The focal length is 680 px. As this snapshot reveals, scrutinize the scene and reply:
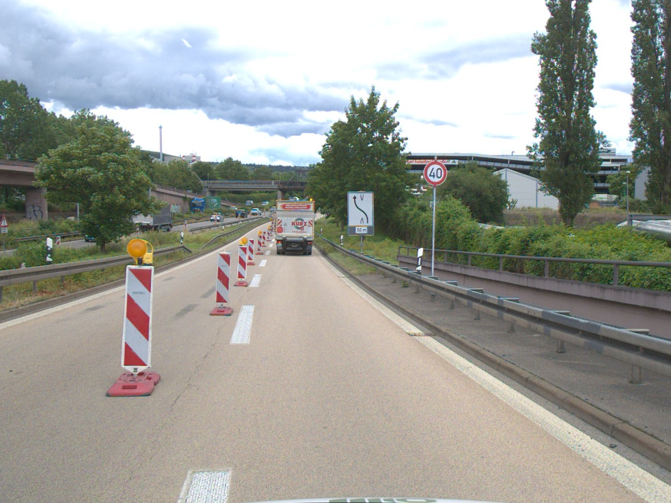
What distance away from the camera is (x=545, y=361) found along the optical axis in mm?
8537

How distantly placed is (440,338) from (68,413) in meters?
6.56

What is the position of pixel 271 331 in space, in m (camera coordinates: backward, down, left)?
(-12.08, 1.36, 1.13)

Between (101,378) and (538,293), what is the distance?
7910 mm

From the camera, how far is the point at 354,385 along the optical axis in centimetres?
762

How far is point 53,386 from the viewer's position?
24.4 ft

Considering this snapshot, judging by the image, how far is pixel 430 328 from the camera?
1279cm

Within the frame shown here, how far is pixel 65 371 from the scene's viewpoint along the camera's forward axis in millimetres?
8249

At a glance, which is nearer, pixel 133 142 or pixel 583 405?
pixel 583 405

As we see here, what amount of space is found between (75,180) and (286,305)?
2647 cm

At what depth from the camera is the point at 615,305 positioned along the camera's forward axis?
9.53m

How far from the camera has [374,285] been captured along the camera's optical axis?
22.4 m

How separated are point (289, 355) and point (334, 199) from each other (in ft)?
170

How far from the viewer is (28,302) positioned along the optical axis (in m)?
14.8

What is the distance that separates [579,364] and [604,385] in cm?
118

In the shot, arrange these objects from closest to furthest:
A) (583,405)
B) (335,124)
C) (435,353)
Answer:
(583,405)
(435,353)
(335,124)

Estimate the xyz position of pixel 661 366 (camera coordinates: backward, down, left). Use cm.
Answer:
(-599, 98, -291)

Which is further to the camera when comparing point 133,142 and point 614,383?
point 133,142

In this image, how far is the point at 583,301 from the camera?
1056cm

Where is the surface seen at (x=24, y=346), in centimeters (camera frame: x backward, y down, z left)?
(-1003, 134, 457)

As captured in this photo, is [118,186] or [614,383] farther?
[118,186]

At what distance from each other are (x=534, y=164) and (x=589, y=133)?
18.9ft

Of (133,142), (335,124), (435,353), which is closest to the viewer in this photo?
(435,353)
